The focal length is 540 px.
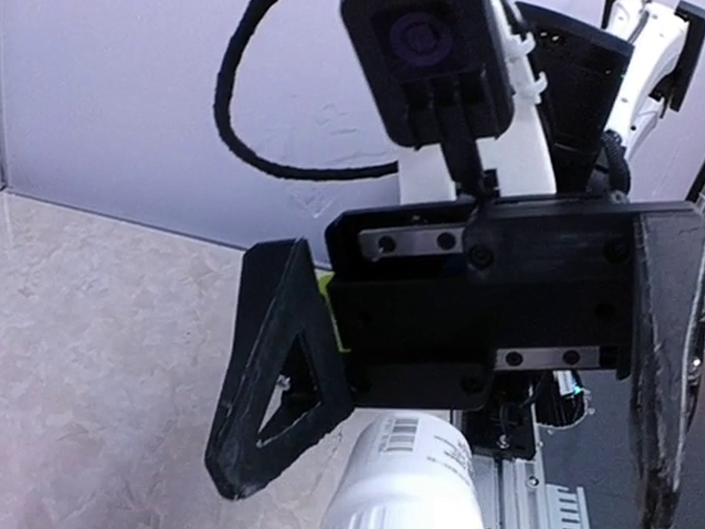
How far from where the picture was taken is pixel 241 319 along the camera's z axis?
145 mm

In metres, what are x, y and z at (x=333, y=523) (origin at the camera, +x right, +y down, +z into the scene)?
(-0.004, 0.044, 0.084)

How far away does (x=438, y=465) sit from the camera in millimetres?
98

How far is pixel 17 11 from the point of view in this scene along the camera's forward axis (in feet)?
2.04

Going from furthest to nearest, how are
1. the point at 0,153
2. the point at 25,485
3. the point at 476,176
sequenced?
the point at 0,153
the point at 25,485
the point at 476,176

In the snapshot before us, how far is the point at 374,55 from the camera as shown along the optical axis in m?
0.13

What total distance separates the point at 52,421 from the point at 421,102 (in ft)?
1.36

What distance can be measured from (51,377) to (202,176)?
1.200 feet

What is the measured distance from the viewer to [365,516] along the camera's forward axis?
0.263 ft

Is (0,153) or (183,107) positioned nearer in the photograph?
(183,107)

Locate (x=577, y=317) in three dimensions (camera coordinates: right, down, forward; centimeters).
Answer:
(6.6, 1.5, 14.8)

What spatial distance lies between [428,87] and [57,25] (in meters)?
0.72

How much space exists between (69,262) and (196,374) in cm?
23.6

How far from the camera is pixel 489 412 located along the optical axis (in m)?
0.48

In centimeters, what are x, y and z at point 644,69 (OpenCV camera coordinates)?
(20.3, -14.1, 32.6)

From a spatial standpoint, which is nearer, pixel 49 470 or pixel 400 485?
pixel 400 485

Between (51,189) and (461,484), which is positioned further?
(51,189)

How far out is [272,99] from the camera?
64.8cm

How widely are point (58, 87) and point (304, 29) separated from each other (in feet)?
1.23

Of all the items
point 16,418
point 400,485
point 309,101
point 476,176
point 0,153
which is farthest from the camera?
point 0,153

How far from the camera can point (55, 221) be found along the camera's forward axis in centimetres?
63.9

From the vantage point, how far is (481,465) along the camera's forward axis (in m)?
0.44

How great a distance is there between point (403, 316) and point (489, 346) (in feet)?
0.09
